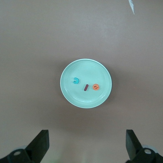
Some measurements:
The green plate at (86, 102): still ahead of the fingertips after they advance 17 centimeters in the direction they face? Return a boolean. true
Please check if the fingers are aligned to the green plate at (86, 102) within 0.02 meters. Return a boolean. false
